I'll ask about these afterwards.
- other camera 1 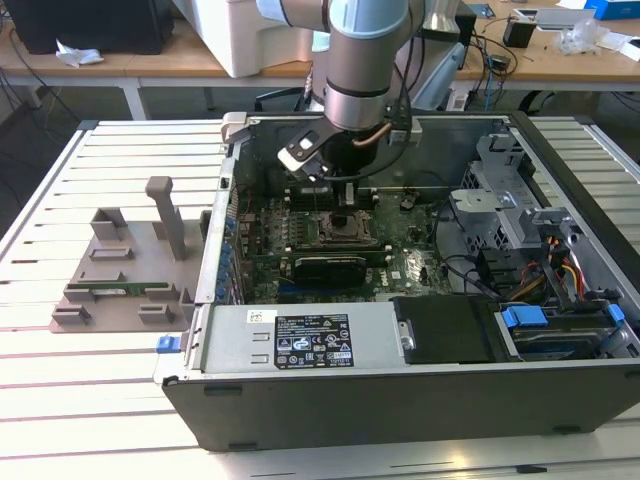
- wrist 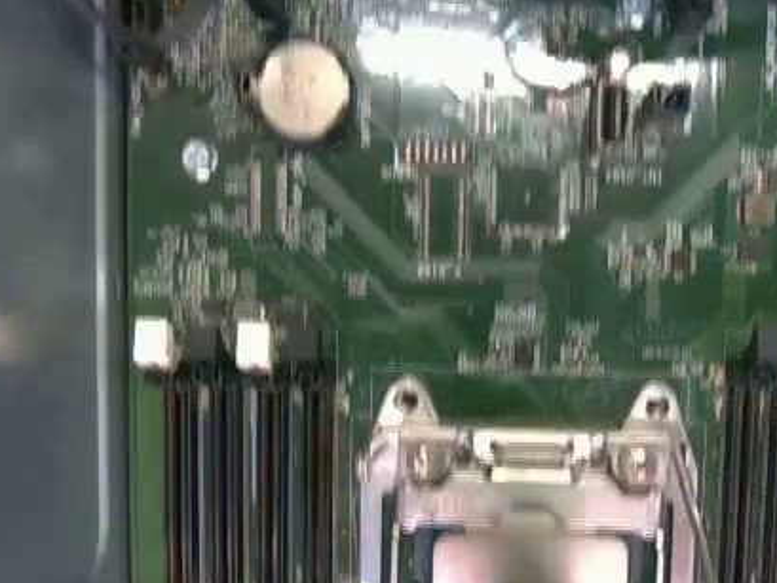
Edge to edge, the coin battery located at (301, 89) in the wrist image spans 23mm.
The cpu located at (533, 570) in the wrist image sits 166mm from the camera.
